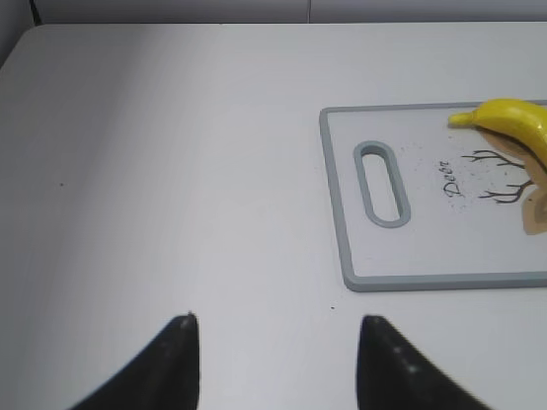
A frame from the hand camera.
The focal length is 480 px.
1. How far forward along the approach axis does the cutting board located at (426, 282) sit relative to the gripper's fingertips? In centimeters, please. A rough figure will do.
Estimated 25 cm.
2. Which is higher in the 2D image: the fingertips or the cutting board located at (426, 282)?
In the 2D image, the cutting board located at (426, 282) appears higher than the fingertips.
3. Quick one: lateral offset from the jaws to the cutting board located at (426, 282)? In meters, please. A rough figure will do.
Probably 0.12 m to the right.
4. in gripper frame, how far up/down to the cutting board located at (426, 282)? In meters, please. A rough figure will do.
Move the gripper 0.11 m down.
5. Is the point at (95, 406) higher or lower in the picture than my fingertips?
In the picture, the point at (95, 406) appears lower than the fingertips.
